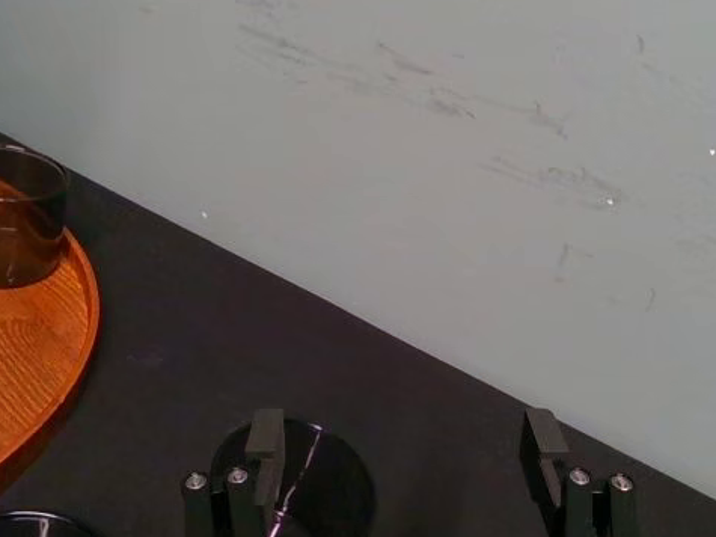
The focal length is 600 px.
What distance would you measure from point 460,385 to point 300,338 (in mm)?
116

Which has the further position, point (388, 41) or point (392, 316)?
point (392, 316)

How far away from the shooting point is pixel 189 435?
304 millimetres

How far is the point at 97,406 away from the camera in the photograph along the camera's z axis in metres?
0.300

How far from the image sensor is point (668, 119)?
337mm

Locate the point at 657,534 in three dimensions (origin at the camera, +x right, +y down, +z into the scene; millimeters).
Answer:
(181, 161, 353)

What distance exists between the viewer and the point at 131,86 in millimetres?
452

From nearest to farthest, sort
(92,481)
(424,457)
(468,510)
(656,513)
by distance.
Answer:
(92,481) < (468,510) < (424,457) < (656,513)

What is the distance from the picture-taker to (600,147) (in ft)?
1.166

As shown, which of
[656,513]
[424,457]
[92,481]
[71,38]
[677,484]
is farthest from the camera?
[71,38]

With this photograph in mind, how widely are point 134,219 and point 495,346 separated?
0.937ft

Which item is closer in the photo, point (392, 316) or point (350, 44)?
point (350, 44)

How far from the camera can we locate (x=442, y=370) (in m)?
0.424

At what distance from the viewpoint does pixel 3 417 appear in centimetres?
27.5

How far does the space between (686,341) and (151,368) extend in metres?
0.333

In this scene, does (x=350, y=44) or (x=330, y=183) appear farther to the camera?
(x=330, y=183)

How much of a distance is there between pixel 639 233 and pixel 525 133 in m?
0.096

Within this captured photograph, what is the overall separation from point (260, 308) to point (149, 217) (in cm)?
12.6

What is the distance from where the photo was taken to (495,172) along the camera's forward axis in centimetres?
38.3

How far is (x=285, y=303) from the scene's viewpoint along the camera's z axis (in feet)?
1.403

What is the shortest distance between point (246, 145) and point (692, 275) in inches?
12.44

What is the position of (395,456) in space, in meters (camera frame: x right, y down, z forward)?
(0.021, 0.106, 0.338)

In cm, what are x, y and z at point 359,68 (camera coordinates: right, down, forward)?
(0.1, -13.2, 38.8)
